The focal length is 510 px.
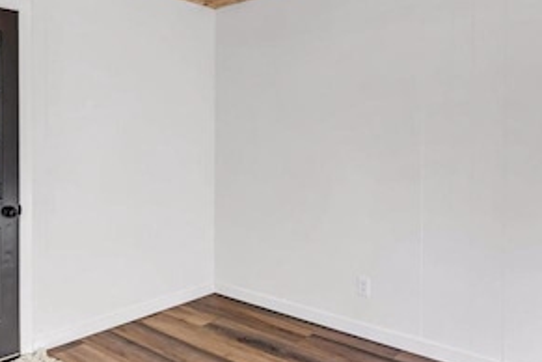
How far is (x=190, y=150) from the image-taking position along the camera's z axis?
4055 mm

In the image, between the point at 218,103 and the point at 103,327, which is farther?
the point at 218,103

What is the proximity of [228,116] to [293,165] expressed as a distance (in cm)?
74

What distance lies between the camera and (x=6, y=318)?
9.25 feet

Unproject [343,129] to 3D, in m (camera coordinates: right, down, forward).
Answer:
(0.46, -0.36, 3.57)

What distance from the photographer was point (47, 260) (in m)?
3.02

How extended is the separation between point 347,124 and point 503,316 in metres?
1.41

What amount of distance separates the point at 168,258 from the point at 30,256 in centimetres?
120

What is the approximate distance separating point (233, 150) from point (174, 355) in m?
1.69

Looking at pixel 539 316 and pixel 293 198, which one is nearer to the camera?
pixel 539 316

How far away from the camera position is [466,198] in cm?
316

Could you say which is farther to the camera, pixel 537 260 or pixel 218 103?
pixel 218 103

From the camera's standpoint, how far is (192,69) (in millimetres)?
4022

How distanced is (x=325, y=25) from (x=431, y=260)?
168cm

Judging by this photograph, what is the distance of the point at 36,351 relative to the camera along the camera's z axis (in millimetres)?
2965

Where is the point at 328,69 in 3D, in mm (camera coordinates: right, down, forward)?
(372, -781, 3613)

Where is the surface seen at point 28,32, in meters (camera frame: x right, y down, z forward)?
(-1.45, -0.89, 2.79)

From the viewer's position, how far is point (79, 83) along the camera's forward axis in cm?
312

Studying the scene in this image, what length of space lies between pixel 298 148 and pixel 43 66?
1863 millimetres

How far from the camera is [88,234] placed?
10.7 feet

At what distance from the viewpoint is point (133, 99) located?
11.5 feet
